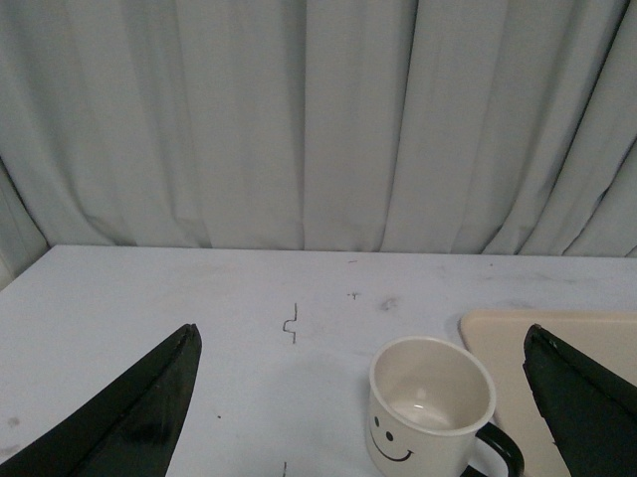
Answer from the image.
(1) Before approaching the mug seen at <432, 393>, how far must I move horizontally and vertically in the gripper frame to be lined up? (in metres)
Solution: 0.10 m to the right, 0.24 m down
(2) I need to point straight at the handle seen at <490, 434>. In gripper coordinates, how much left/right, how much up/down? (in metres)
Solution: 0.11 m to the right, 0.19 m down
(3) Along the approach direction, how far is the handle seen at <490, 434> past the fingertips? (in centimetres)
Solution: 10 cm
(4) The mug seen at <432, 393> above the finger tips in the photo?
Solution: no
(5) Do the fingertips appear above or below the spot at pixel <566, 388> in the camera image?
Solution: above
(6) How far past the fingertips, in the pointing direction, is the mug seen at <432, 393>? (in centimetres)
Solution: 17 cm
